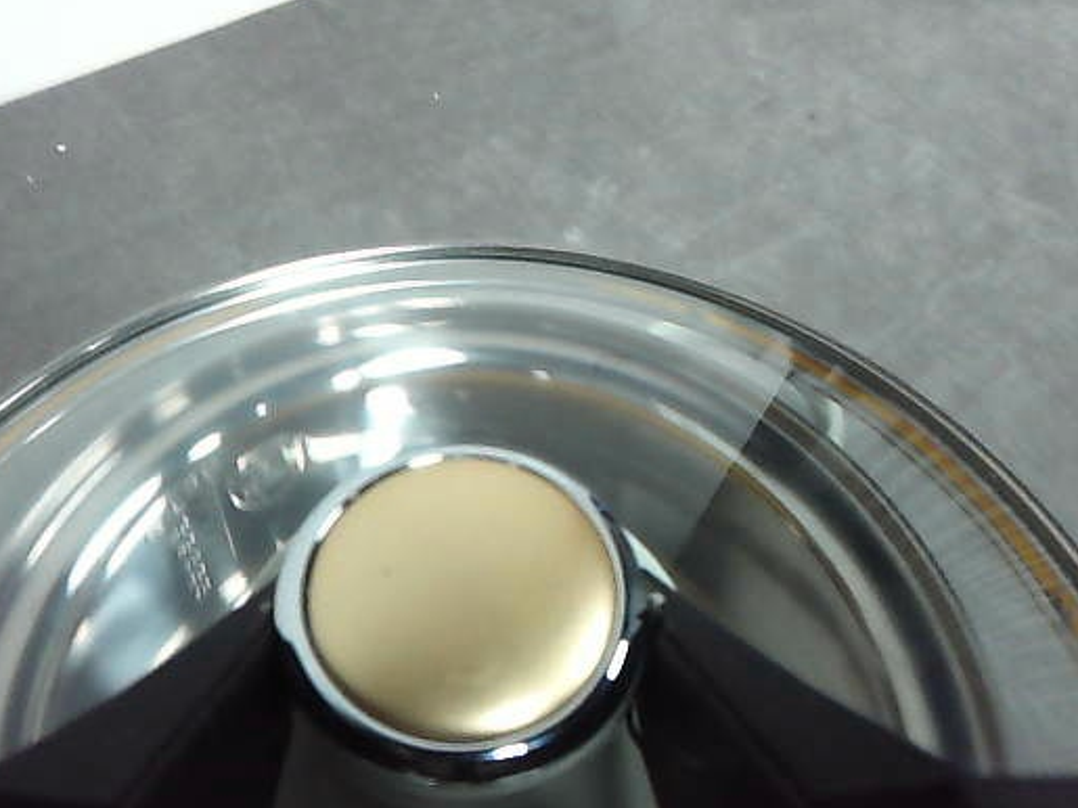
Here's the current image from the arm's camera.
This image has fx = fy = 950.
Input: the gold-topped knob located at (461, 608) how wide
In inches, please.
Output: 1.4 in
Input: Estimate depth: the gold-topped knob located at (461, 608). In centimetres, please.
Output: 10.3 cm
